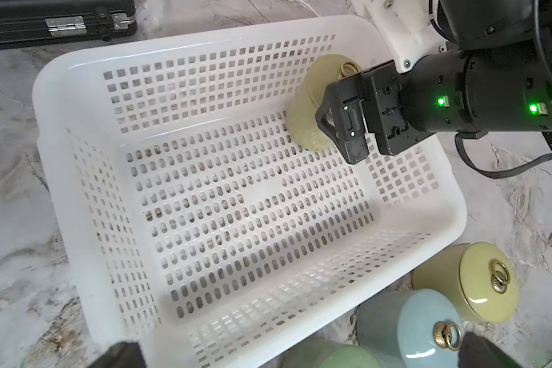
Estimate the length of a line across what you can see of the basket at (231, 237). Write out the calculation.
Real size ≈ 26.6 cm
Opposite edges: (154, 39), (315, 330)
Size in the image = √((315 − 154)² + (330 − 39)²) = 333 px
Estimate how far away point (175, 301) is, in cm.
32.4
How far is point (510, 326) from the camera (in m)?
0.455
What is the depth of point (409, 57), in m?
0.253
